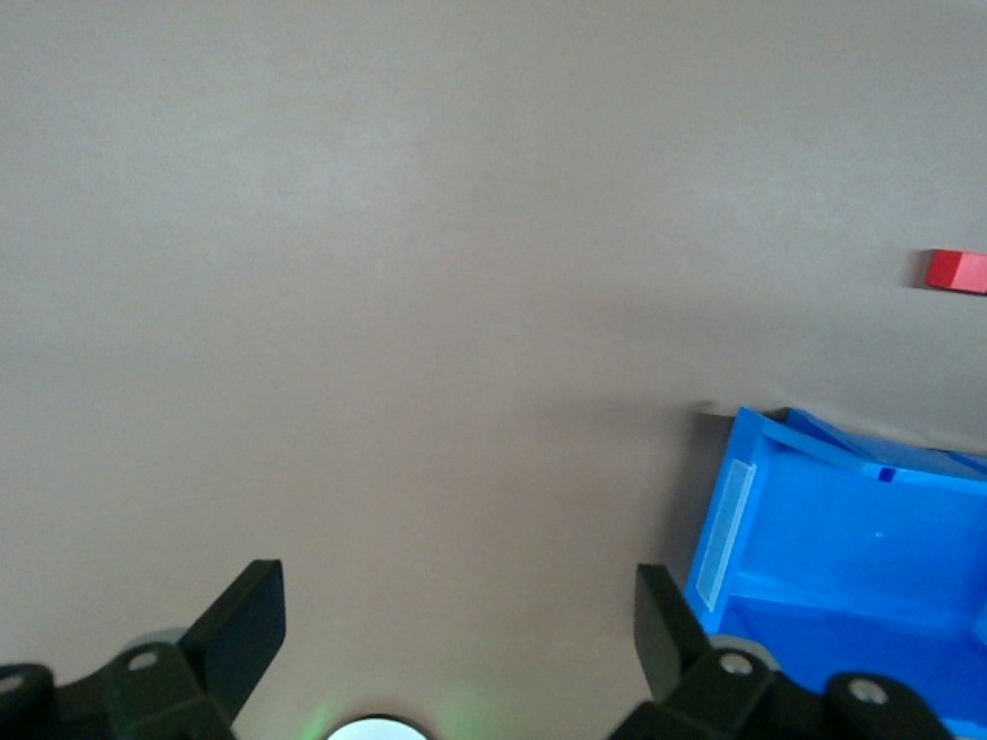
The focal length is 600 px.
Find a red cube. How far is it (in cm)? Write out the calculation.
Position in the image: (956, 272)
Endpoints: (955, 290), (960, 252)
Size in pixels = sqrt((960 - 955)^2 + (290 - 252)^2) = 38 px
Actual size: about 3.5 cm
Distance = focal length * actual size / size in pixels = 600 * 3.5 / 38 = 55.3 cm
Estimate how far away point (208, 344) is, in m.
0.598
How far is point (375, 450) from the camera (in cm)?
62.2
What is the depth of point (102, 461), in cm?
62.7
